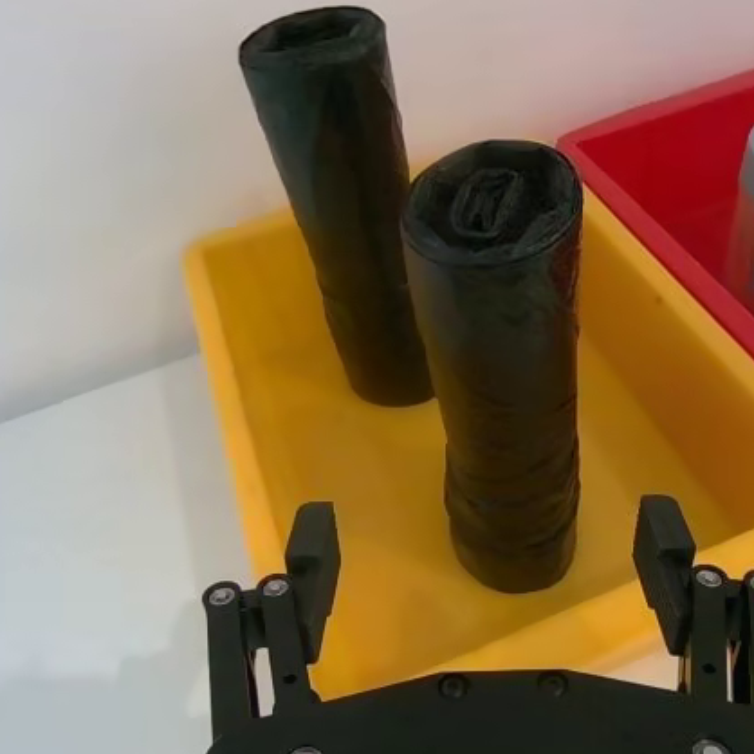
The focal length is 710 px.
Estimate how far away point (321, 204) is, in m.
0.25
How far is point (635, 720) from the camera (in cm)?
10.6
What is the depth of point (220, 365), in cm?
26.7
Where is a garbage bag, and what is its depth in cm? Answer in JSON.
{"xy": [493, 213], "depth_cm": 15.8}
